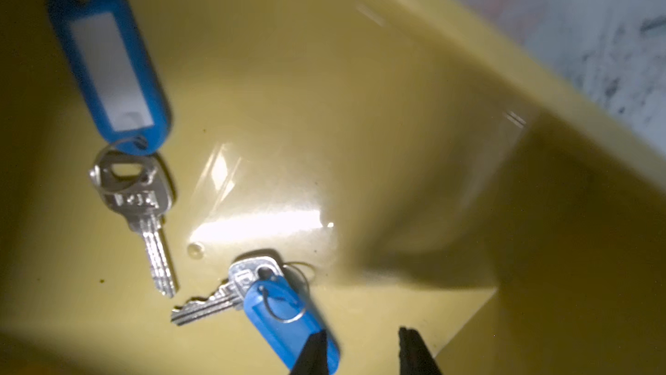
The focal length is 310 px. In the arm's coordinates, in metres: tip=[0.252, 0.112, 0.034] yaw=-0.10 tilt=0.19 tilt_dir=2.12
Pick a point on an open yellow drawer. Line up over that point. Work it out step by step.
Open yellow drawer: at (388, 95)
Going straight down, the gripper lands at: (364, 293)
Gap right in the picture ≈ 0.006 m
Gap up in the picture ≈ 0.068 m
Picture right, in the arm's axes = (cos(yaw), sin(yaw)) = (cos(-0.10), sin(-0.10)) = (0.995, -0.100)
Picture up, in the arm's axes = (-sin(yaw), cos(yaw)) = (0.100, 0.995)
Move = gap right × picture right + gap up × picture up = 0.006 × (0.995, -0.100) + 0.068 × (0.100, 0.995) = (0.013, 0.067) m
New position = tip + move = (0.252, 0.112) + (0.013, 0.067) = (0.265, 0.179) m
Distance to move = √(0.013² + 0.067²) = 0.068 m
Already lined up (within 0.02 m)? 0.068 ≥ 0.02, so no
